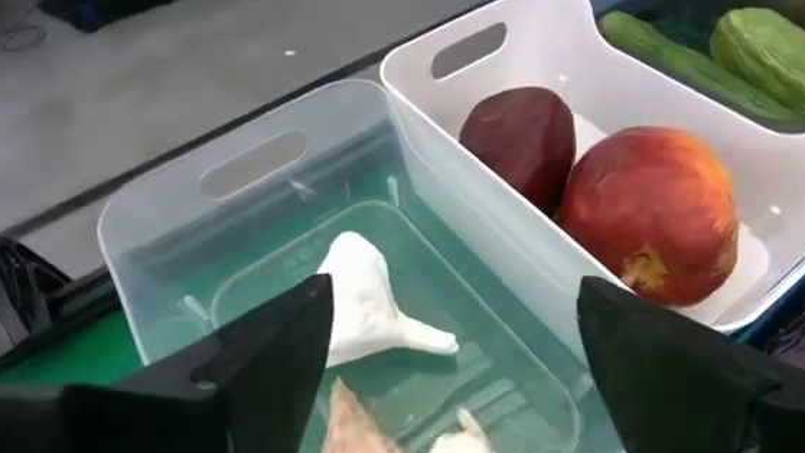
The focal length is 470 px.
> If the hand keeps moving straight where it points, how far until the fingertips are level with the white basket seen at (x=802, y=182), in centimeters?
10.0 centimeters.
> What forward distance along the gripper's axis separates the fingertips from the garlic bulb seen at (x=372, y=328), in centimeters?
7.2 centimeters.
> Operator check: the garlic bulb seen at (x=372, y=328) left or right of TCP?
Left.
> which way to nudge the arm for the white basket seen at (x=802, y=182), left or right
Right.
